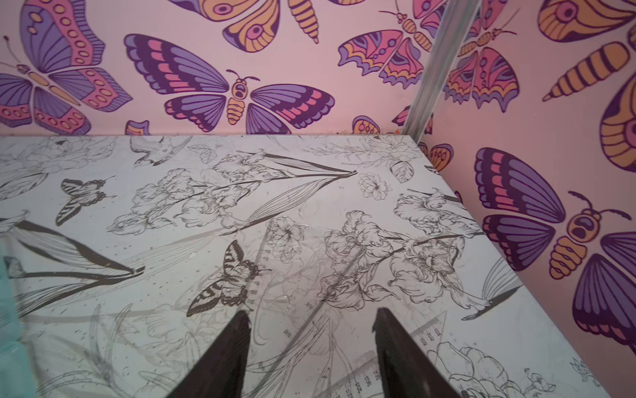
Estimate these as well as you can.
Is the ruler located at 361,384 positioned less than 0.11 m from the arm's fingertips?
No.

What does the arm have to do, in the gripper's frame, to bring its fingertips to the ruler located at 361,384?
0.043 m to the right / 0.143 m down / 0.046 m forward.

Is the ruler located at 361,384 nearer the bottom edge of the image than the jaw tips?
Yes.

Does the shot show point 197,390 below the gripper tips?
Yes.

